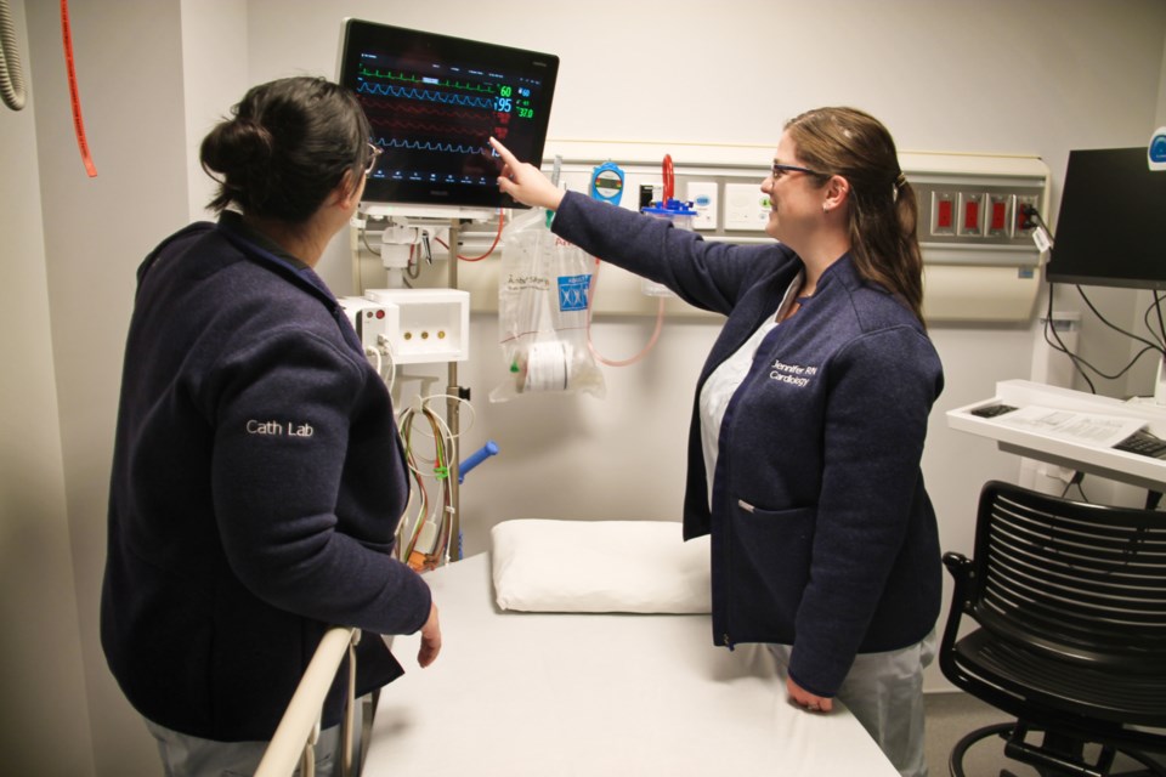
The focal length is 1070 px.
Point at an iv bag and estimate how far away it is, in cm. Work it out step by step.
Location: (543, 313)
Edges: (533, 209), (550, 391)
Apparent size = √((550 - 533)² + (391 - 209)²) = 183 px
True size ≈ 41.2 cm
Depth = focal length · true size / apparent size = 1070 · 41.2 / 183 = 240.9 cm
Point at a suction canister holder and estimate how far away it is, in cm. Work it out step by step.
Location: (668, 214)
Edges: (656, 295), (671, 154)
Apparent size = √((671 - 656)² + (295 - 154)²) = 142 px
True size ≈ 32.5 cm
Depth = focal length · true size / apparent size = 1070 · 32.5 / 142 = 244.9 cm
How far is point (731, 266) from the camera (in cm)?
217.0
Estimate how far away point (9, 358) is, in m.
1.964
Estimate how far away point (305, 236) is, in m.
1.535
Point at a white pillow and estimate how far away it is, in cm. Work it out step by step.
Location: (600, 566)
Edges: (493, 561), (707, 573)
Apparent size = √((707 - 493)² + (573 - 561)²) = 214 px
True size ≈ 44.0 cm
Depth = focal length · true size / apparent size = 1070 · 44.0 / 214 = 220.0 cm
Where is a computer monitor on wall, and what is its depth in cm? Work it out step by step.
Location: (445, 112)
Edges: (338, 68), (542, 151)
Apparent size = √((542 - 338)² + (151 - 68)²) = 220 px
True size ≈ 42.4 cm
Depth = focal length · true size / apparent size = 1070 · 42.4 / 220 = 206.2 cm
